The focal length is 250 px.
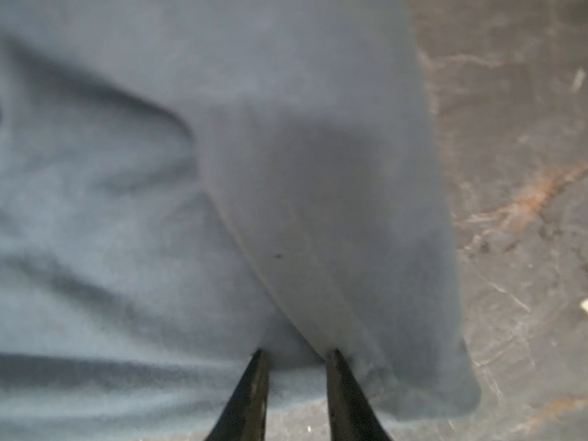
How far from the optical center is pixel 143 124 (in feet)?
0.233

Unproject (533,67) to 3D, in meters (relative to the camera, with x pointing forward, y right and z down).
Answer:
(0.079, 0.078, -0.047)

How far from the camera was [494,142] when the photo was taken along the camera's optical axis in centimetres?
8.3

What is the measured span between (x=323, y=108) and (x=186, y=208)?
52 mm

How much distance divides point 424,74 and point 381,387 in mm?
111

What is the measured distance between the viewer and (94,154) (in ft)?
0.232

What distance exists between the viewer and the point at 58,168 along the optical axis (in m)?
0.070

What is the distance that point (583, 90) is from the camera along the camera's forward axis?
8.1 centimetres

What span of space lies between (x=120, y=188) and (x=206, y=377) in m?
0.069

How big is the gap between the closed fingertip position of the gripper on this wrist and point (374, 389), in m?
0.036

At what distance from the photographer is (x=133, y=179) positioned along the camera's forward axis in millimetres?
74

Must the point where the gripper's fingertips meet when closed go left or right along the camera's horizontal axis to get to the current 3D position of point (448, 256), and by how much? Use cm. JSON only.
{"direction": "right", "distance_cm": 5.7}

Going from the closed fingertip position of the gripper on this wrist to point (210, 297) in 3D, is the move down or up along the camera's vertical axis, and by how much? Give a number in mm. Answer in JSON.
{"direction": "up", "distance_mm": 25}

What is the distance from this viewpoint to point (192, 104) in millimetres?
72

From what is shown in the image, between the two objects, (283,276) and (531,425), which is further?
(531,425)

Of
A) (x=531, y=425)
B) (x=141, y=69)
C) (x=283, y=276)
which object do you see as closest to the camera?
(x=141, y=69)

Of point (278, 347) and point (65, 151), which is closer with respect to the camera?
point (65, 151)

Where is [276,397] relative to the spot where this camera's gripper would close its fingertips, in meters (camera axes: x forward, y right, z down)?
(0.004, -0.008, 0.016)

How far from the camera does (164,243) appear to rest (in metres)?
0.080

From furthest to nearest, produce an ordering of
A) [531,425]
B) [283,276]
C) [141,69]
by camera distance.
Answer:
1. [531,425]
2. [283,276]
3. [141,69]

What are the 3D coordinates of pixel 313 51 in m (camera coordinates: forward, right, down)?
(0.072, 0.006, -0.046)

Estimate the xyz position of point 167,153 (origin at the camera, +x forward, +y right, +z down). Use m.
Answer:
(0.074, -0.037, -0.019)

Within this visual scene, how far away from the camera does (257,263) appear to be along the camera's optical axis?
0.086 metres

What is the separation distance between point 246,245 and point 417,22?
0.084m

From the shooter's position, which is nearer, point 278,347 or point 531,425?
point 278,347

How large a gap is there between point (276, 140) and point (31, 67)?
65mm

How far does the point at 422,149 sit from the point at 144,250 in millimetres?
96
